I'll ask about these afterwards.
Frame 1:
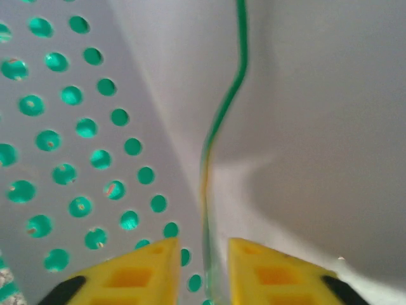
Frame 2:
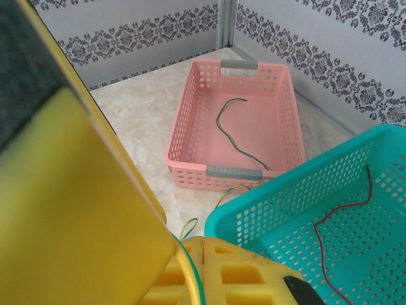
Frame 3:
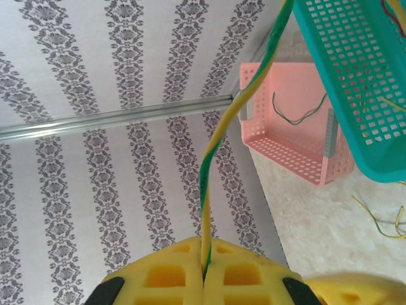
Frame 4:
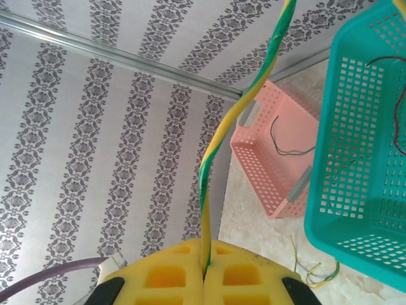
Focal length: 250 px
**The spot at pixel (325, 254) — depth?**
It's 462 millimeters away.

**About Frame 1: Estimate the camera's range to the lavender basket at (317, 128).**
71 millimeters or so.

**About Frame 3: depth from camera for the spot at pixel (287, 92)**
It's about 589 millimeters away.

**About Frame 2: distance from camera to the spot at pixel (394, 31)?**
Looks like 403 millimeters.

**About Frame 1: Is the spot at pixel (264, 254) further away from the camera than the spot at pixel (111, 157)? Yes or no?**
no

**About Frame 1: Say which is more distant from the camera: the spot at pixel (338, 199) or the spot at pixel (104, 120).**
Farther: the spot at pixel (104, 120)

